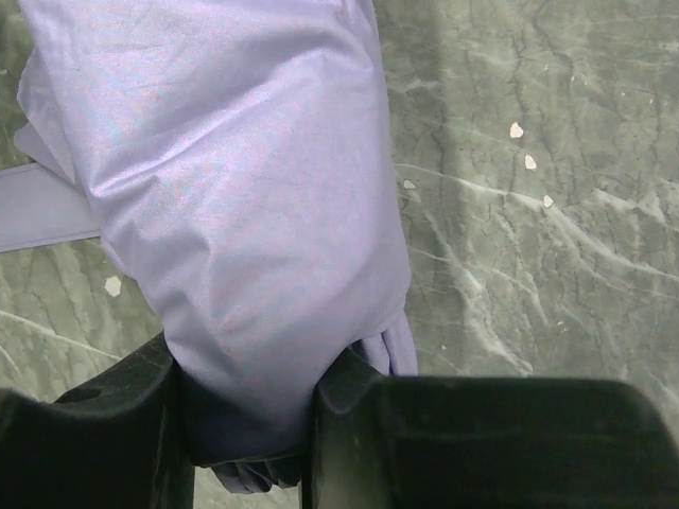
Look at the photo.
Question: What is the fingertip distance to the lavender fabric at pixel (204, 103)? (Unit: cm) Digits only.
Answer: 8

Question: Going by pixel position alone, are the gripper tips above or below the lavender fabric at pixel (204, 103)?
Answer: below

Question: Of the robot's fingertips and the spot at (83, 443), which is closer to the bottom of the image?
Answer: the spot at (83, 443)

